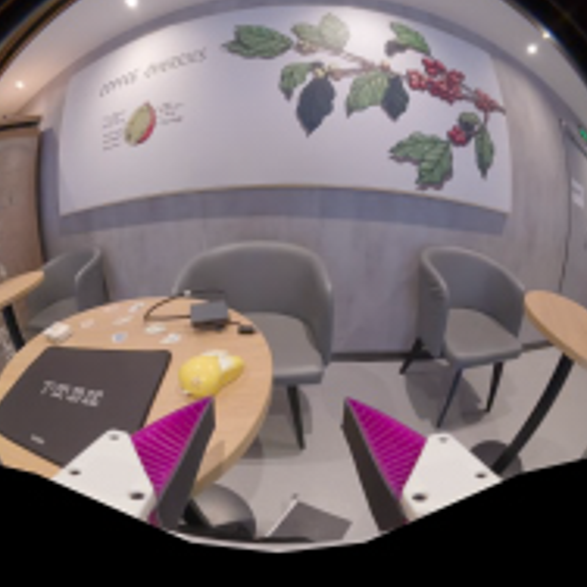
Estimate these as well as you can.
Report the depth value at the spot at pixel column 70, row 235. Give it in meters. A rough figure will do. 1.5 meters
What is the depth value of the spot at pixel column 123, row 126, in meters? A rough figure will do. 1.1 meters
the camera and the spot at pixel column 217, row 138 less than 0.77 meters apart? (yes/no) No
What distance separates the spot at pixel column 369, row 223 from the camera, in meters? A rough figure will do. 1.4 meters
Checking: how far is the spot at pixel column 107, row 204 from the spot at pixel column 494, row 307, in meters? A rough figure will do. 2.4 meters
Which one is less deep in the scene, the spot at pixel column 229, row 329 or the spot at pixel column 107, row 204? The spot at pixel column 229, row 329
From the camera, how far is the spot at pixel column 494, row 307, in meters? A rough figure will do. 1.3 meters
